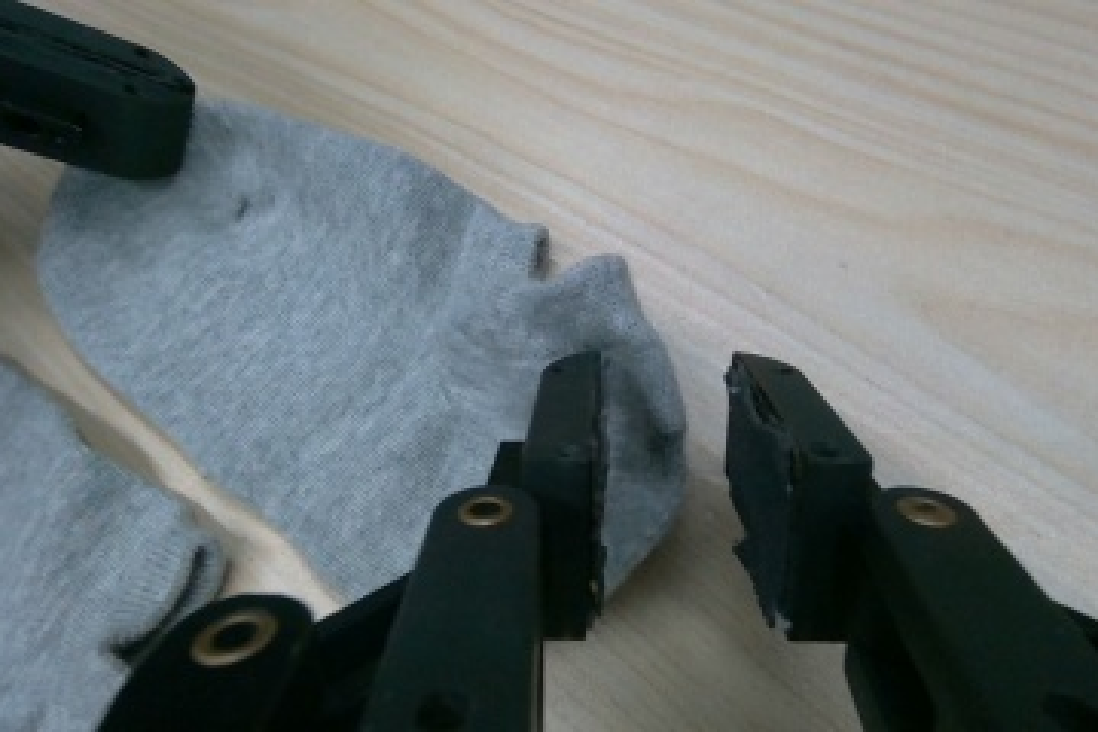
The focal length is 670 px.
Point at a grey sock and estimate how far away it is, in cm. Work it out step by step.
Pixel: (315, 309)
Opposite edges: (280, 526), (450, 181)
Size in pixels = √((450 − 280)² + (526 − 181)²) = 385 px
Physical size ≈ 7.3 cm
Distance = focal length × physical size ÷ size in pixels = 670 × 7.3 ÷ 385 = 12.7 cm
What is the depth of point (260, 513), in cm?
12.2
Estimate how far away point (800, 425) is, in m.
0.076
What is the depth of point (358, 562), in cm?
10.0
